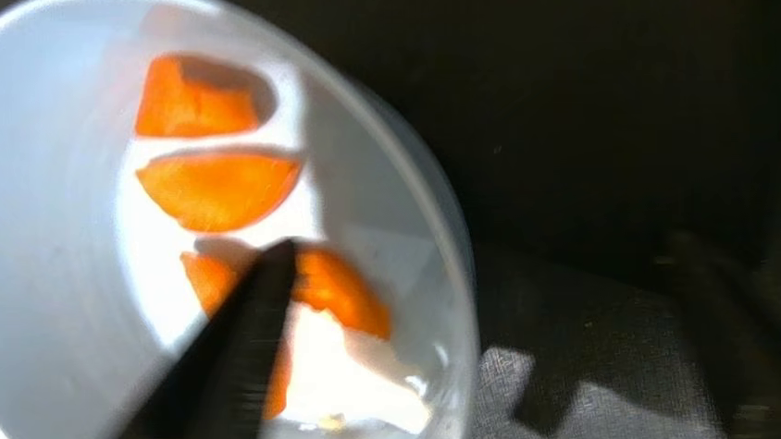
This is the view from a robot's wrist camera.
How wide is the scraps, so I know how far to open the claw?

0.018 m

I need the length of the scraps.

0.033 m

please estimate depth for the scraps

0.128 m

